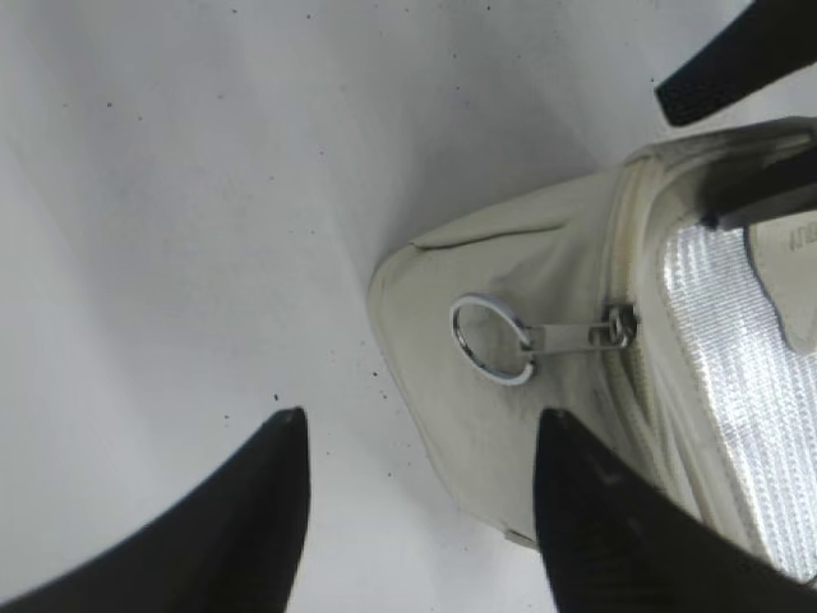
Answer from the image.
in-plane offset from the gripper's centerline to the bag at (x=589, y=296) (centimeters): right 4, up 2
